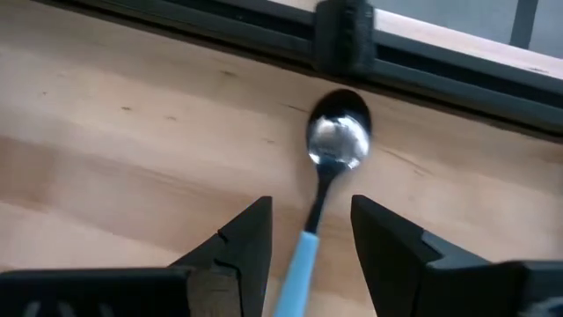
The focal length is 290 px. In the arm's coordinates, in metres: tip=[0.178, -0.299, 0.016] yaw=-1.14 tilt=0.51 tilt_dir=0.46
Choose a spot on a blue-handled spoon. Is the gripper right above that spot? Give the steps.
Blue-handled spoon: pixel (334, 142)
Spot straight below the gripper: (311, 207)
Offset right in the image ≈ 0.011 m
Offset up in the image ≈ 0.029 m
Image right, in the arm's axes = (cos(yaw), sin(yaw)) = (cos(-1.14), sin(-1.14)) = (0.418, -0.909)
Image up, in the arm's axes = (-sin(yaw), cos(yaw)) = (0.909, 0.418)
Move = offset right × image right + offset up × image up = 0.011 × (0.418, -0.909) + 0.029 × (0.909, 0.418) = (0.031, 0.002) m
Target = tip + move = (0.178, -0.299) + (0.031, 0.002) = (0.209, -0.297) m
Distance to move = √(0.031² + 0.002²) = 0.031 m
Lined up (within 0.02 m)? 0.031 ≥ 0.02, so no
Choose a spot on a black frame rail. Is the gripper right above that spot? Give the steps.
Black frame rail: pixel (440, 76)
Spot straight below the gripper: (311, 207)
Offset right in the image ≈ 0.057 m
Offset up in the image ≈ 0.056 m
Image right, in the arm's axes = (cos(yaw), sin(yaw)) = (cos(-1.14), sin(-1.14)) = (0.418, -0.909)
Image up, in the arm's axes = (-sin(yaw), cos(yaw)) = (0.909, 0.418)
Move = offset right × image right + offset up × image up = 0.057 × (0.418, -0.909) + 0.056 × (0.909, 0.418) = (0.075, -0.028) m
Target = tip + move = (0.178, -0.299) + (0.075, -0.028) = (0.253, -0.327) m
Distance to move = √(0.075² + (-0.028)²) = 0.080 m
Lined up (within 0.02 m)? 0.080 ≥ 0.02, so no
